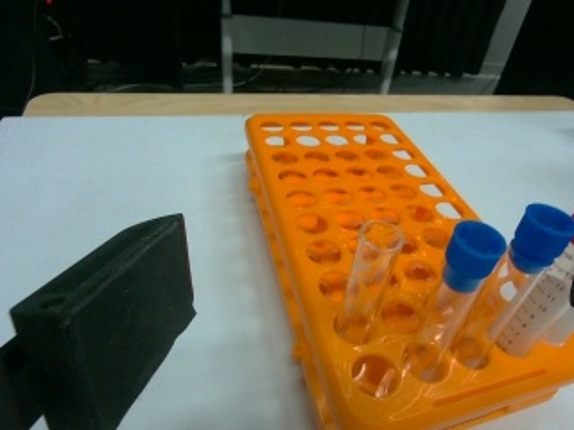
How wide is the blue cap at pixel [474, 249], for grasping purposes? Answer in mm. Tell me briefly.
14 mm, roughly.

Do you know how wide the test tube at pixel [379, 237] is? Answer in mm. Tell me briefly.
About 13 mm across.

How long is the blue cap at pixel [474, 249], as best you can tell? Answer in mm. Tell me briefly.
23 mm end to end.

I'd like the distance from the camera to the blue cap at pixel [474, 249]. Answer in mm. Tell me briefly.
Roughly 120 mm.

How far away from the viewer does the test tube at pixel [379, 237] sit? Answer in mm. Tell me briefly.
I'd say 136 mm.

